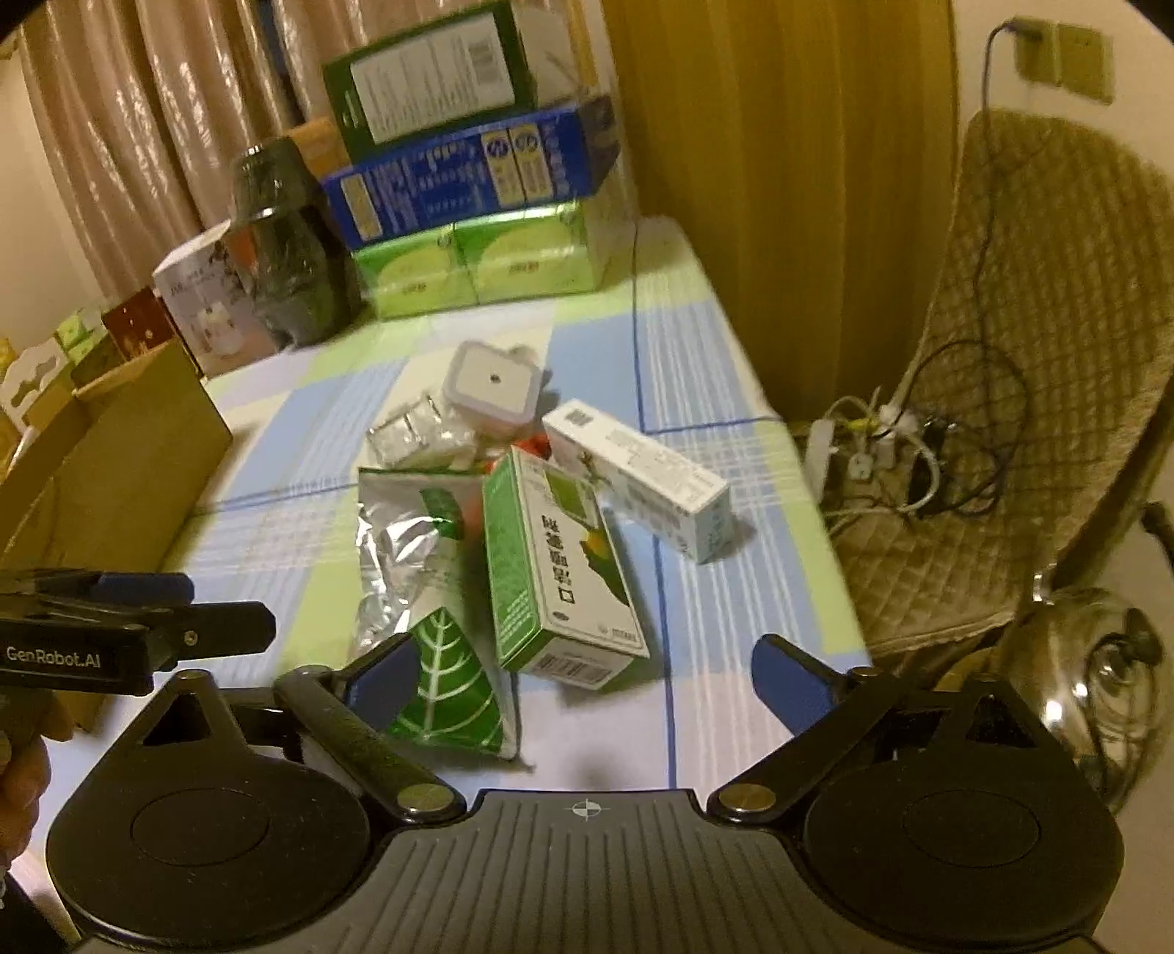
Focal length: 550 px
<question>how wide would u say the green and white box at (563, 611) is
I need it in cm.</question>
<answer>6.1</answer>
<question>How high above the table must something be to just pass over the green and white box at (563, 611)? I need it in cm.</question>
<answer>6.1</answer>
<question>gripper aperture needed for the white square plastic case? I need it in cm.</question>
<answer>6.5</answer>
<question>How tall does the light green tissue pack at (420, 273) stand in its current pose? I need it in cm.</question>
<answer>8.5</answer>
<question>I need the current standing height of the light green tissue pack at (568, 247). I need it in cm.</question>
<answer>8.8</answer>
